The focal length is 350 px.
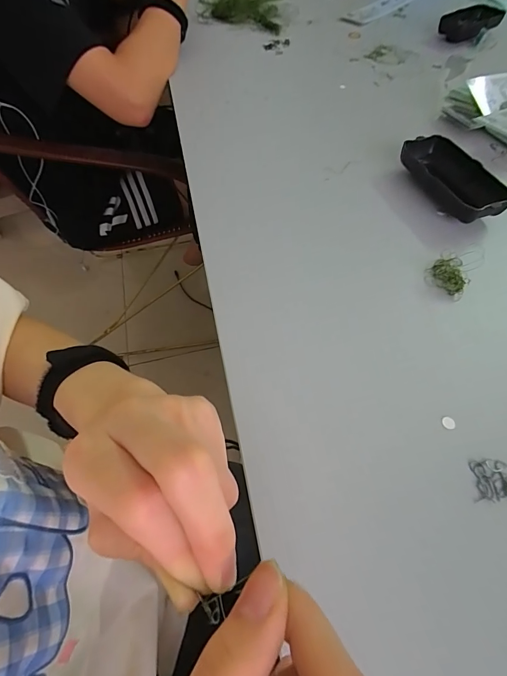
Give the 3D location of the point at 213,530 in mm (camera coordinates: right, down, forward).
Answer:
(-11, 55, 104)

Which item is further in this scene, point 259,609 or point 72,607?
point 72,607

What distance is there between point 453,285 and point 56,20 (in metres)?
0.585

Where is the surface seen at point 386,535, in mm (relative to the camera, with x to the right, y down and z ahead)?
(239, 355, 653)

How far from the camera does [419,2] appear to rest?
0.611 m

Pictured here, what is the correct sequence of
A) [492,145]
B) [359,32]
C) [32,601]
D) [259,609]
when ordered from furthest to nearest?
1. [359,32]
2. [492,145]
3. [32,601]
4. [259,609]

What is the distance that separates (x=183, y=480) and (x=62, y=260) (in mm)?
1572

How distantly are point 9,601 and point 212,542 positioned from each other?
0.163 m

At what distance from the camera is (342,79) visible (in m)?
0.456

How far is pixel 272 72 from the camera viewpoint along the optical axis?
0.475 meters

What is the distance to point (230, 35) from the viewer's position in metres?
0.545

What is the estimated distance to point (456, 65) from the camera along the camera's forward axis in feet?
1.601

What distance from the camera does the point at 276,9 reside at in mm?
580

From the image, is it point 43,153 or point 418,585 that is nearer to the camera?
point 43,153

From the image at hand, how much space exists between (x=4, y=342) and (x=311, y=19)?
0.674m

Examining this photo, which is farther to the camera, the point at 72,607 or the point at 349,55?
the point at 349,55

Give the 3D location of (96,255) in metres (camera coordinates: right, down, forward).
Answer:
(-0.584, -0.313, 1.308)

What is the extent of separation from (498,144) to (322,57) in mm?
285

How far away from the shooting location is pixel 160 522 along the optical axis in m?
0.103

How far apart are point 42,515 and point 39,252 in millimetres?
1468

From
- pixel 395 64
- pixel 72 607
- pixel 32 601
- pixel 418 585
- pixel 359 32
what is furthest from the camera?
pixel 418 585

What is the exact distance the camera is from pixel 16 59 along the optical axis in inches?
20.02

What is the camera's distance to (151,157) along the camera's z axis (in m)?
0.564
